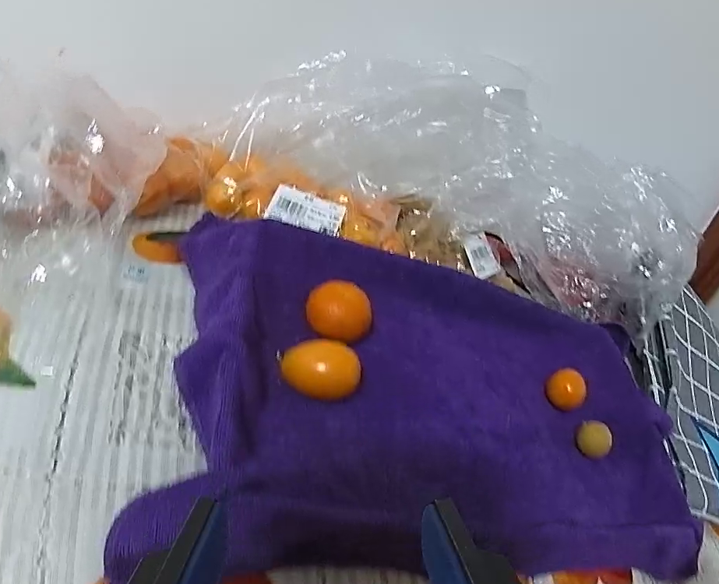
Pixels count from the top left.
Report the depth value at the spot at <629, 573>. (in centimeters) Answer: 24.7 centimeters
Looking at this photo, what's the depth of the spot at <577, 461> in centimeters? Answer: 30.4 centimeters
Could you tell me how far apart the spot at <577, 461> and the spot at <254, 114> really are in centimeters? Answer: 36.3 centimeters
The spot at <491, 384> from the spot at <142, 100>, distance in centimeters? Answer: 38.2 centimeters
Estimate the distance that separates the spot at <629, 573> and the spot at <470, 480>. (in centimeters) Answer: 14.6 centimeters
